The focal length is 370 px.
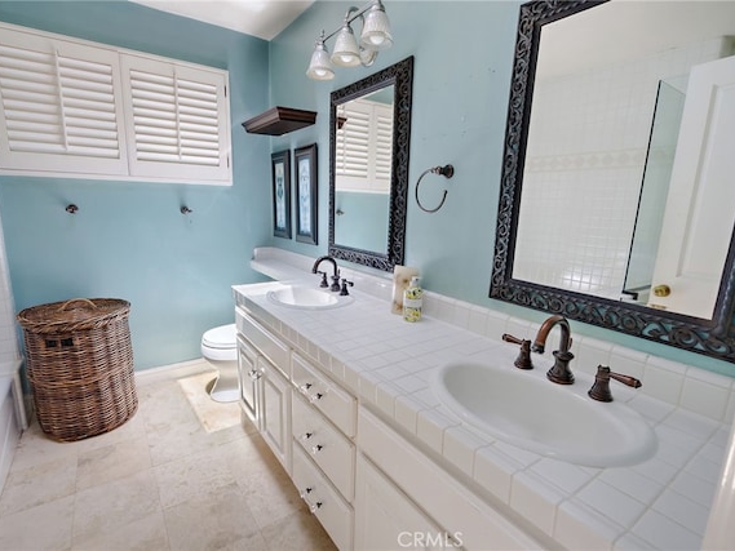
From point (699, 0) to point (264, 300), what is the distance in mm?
1675

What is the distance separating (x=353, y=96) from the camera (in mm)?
1822

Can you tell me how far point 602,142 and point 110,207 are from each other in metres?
2.53

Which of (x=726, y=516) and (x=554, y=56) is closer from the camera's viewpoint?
(x=726, y=516)

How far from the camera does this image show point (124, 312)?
6.58 ft

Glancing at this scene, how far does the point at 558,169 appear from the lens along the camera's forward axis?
43.9 inches

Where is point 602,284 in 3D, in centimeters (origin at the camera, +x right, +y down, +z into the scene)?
(65, 2, 104)

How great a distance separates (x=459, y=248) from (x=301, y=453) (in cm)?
102

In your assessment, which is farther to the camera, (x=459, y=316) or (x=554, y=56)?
(x=459, y=316)

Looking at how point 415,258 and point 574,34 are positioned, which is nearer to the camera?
point 574,34

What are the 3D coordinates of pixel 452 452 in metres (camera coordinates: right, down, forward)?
(0.18, 0.37, 0.77)

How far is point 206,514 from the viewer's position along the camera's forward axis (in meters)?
1.50

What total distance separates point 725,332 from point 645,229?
0.29 metres

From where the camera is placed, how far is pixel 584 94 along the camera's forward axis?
1042 millimetres

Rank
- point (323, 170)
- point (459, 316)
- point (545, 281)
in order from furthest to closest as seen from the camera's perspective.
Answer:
point (323, 170) > point (459, 316) > point (545, 281)

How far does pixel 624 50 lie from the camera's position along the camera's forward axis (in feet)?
3.16

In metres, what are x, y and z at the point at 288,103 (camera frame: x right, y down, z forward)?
(-0.53, -1.15, 2.43)

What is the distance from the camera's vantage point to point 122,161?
85.4 inches

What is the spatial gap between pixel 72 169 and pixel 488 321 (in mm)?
2374

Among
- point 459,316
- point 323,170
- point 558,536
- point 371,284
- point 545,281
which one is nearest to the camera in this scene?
point 558,536

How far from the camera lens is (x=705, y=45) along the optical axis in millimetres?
855

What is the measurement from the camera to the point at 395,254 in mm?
1694

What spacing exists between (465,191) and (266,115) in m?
1.35
